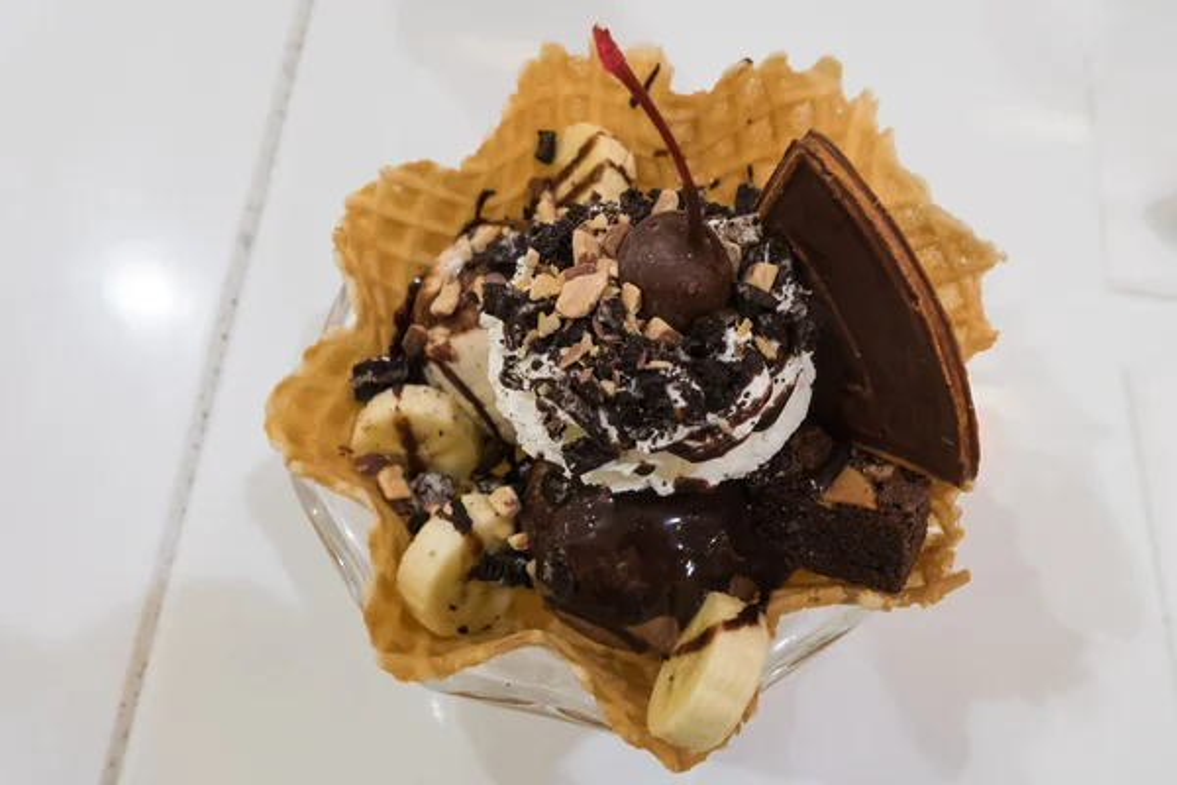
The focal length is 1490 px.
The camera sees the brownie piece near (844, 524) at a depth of 31 centimetres.
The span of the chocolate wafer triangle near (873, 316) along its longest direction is 7 centimetres.
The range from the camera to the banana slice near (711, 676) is 29 centimetres.
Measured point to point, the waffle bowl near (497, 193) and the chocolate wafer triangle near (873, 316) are 12 centimetres apart.
